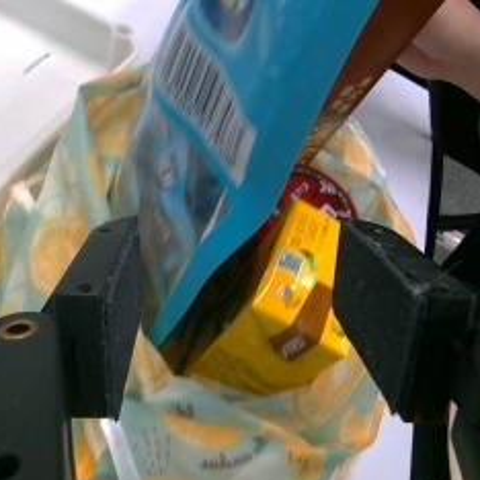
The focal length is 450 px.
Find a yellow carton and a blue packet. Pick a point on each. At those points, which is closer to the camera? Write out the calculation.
Yellow carton: at (280, 341), depth: about 16.7 cm
Blue packet: at (251, 56), depth: about 11.0 cm
Compare the depths: 11.0 < 16.7
Closer: blue packet
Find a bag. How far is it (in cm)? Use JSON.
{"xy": [202, 435], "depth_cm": 16.2}
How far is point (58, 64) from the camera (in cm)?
35.3
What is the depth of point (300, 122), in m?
0.11
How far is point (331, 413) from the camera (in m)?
0.19
